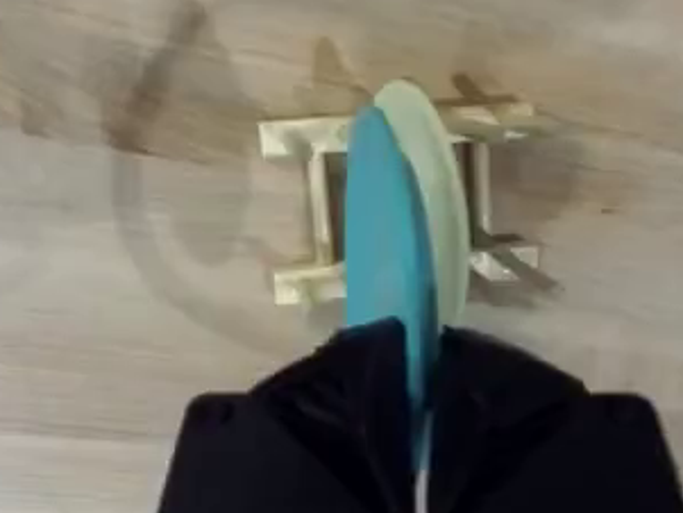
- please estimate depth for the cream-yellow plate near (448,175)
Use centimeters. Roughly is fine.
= 28
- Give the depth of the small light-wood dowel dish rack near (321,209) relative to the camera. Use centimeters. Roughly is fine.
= 38
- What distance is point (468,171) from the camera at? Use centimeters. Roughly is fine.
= 39
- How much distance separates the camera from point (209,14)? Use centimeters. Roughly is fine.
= 37
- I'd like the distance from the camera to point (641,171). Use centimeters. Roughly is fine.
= 41
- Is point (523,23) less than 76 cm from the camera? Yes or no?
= Yes
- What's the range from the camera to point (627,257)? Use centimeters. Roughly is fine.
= 42
